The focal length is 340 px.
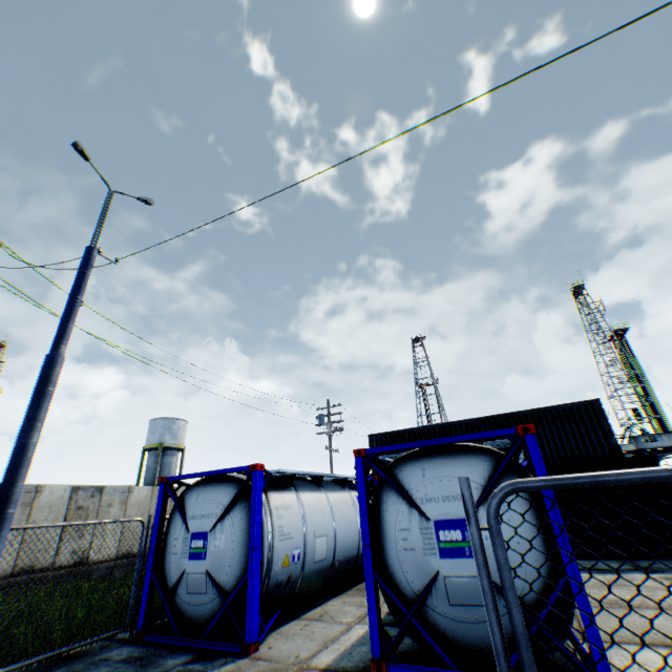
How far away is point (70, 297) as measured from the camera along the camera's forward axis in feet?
23.0

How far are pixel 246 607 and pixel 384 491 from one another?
3463 millimetres

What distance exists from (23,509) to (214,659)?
462 inches

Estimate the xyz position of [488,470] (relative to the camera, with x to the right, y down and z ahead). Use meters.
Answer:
(2.37, 2.09, 5.21)

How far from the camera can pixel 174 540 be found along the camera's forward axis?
7.32 metres

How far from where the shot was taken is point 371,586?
522 cm

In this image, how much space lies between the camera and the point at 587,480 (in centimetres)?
170

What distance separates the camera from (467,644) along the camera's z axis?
4.58 metres

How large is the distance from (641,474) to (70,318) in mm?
8700

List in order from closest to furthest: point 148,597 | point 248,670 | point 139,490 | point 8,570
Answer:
1. point 248,670
2. point 148,597
3. point 8,570
4. point 139,490

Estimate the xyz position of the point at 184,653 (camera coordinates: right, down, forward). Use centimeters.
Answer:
(-265, 555, 587)

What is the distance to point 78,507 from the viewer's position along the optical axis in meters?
13.9

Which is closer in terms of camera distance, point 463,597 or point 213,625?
point 463,597

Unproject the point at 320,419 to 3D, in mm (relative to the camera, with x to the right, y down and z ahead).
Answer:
(-1174, 6436, 25906)

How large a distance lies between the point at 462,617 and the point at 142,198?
37.8ft

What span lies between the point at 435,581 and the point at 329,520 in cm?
459

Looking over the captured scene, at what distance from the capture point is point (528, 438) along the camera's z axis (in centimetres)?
500

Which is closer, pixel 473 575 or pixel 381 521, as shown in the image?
pixel 473 575

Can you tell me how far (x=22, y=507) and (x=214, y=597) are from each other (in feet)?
36.1

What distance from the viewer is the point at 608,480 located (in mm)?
1658

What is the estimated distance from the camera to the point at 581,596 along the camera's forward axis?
13.6 ft

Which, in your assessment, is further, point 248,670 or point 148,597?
point 148,597

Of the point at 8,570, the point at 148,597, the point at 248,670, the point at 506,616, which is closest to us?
the point at 506,616
